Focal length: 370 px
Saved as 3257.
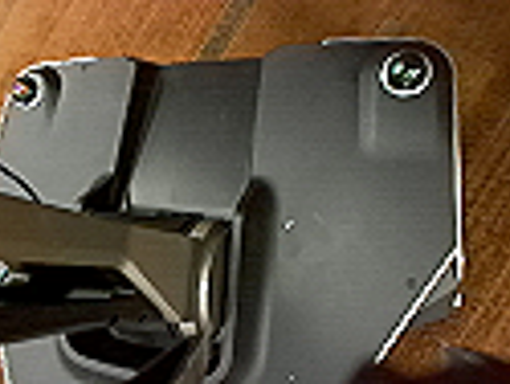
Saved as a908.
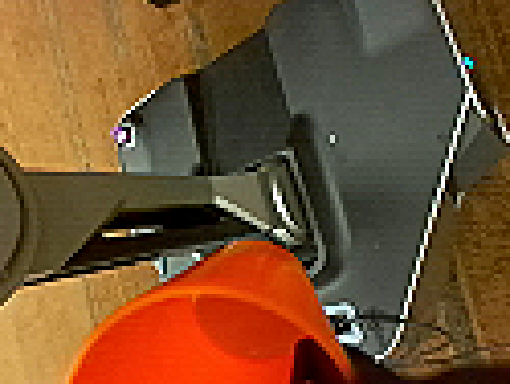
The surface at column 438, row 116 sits 42.6 cm from the camera.
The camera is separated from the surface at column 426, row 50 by 43.7 cm.
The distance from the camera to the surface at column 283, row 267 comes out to 16.5 cm.
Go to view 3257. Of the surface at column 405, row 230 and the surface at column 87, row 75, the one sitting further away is the surface at column 87, row 75.
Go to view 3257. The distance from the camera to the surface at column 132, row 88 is 52.9 cm.
